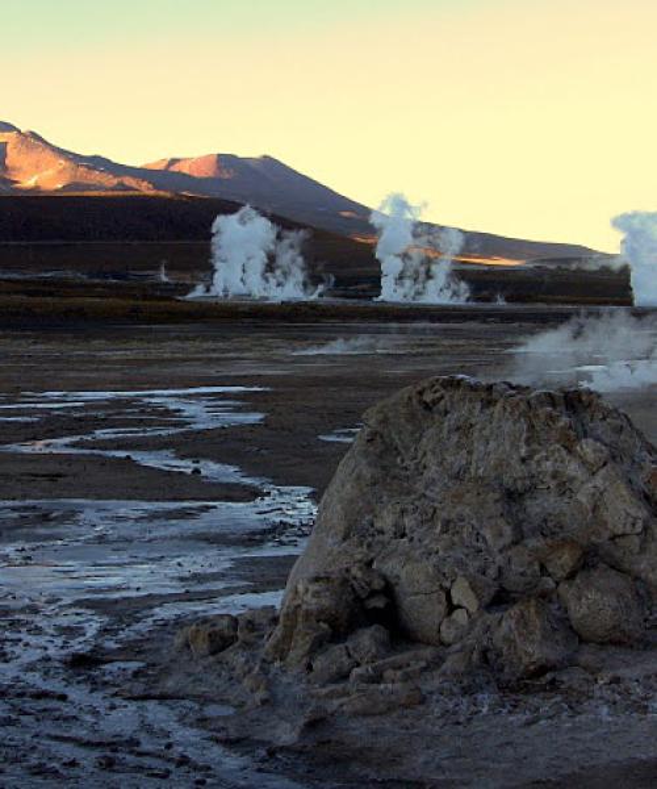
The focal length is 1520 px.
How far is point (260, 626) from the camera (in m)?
11.293
